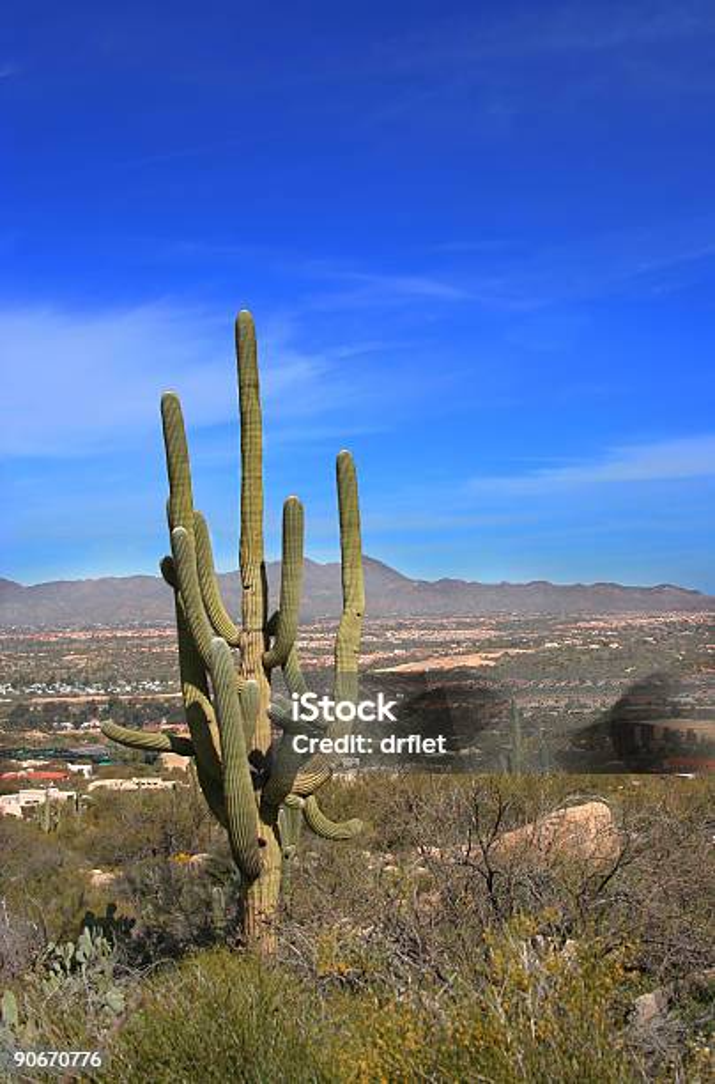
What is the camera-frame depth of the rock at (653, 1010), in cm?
600.6
